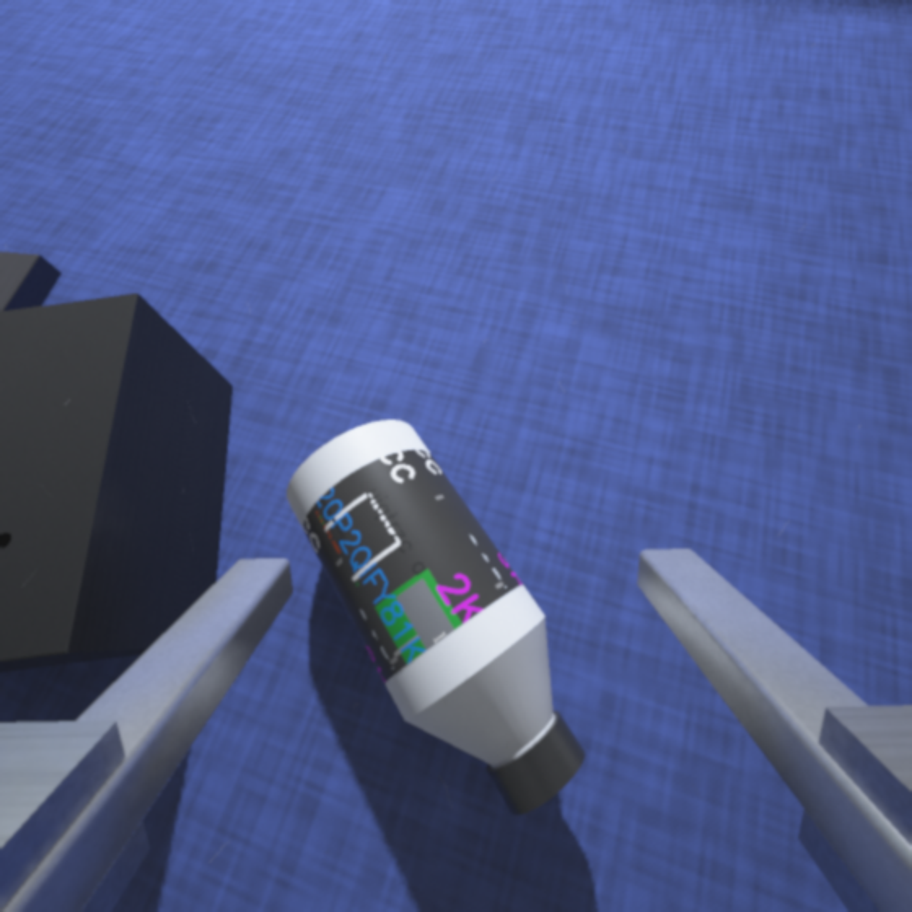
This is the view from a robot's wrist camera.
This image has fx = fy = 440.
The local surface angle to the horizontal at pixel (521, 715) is 35°.
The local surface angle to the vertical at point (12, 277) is 89°.
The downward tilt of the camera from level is 68°.
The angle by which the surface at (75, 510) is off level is 0°.
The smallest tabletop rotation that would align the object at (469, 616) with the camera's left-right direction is 56°.
